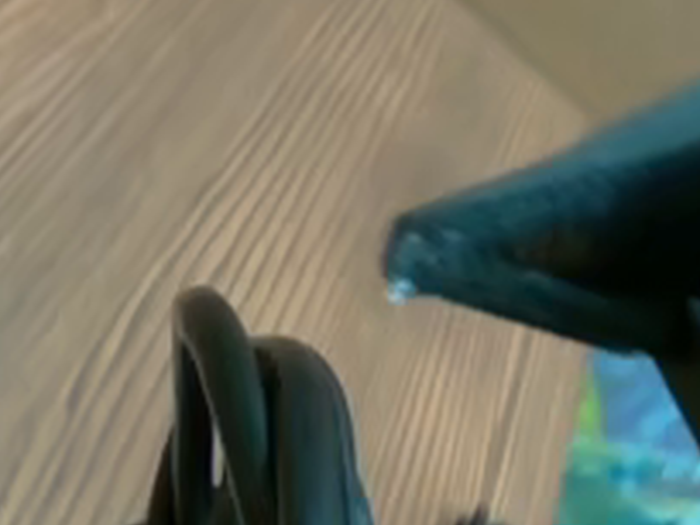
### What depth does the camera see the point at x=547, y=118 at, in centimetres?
Around 83.7cm

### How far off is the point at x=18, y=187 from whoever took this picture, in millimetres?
Around 522mm

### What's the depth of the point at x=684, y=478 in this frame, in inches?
Around 43.1in

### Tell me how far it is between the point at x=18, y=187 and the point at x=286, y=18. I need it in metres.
Around 0.251m

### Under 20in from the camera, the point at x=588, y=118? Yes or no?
No

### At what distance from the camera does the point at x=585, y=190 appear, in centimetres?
Around 22.0cm

